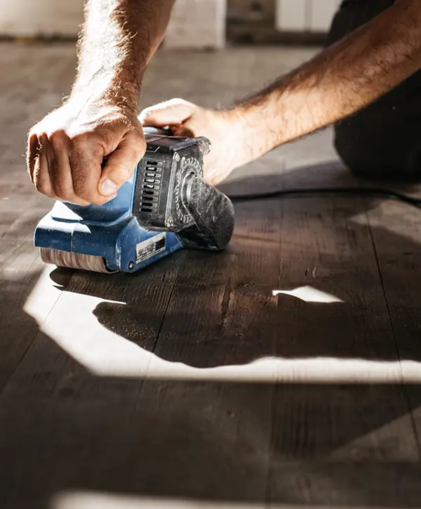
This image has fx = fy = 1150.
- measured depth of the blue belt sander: 105.8 cm
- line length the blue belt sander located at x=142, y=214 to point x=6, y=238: 20.6 cm
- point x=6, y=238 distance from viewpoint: 119.8 cm
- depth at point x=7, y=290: 106.5 cm
